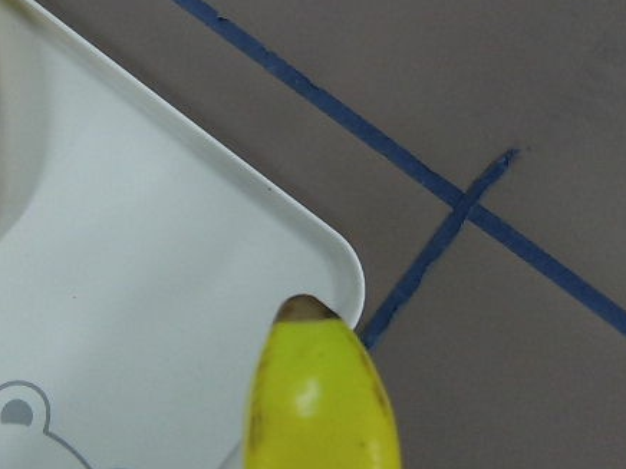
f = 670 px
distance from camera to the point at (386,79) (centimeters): 35
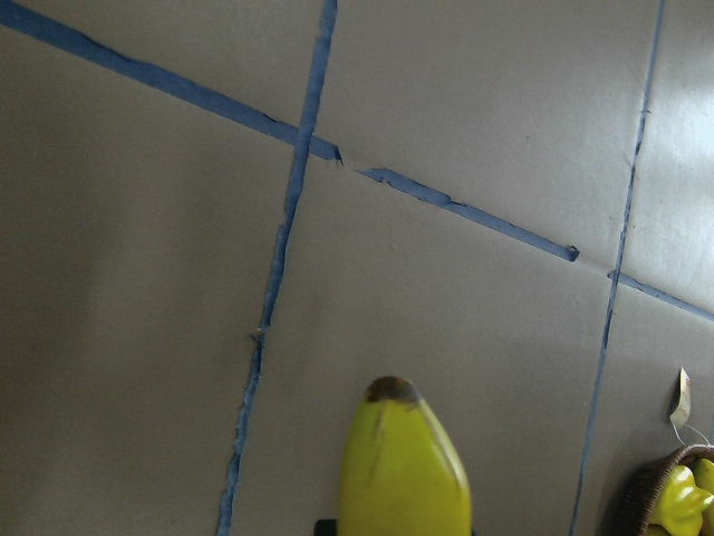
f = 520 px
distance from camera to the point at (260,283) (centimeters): 28
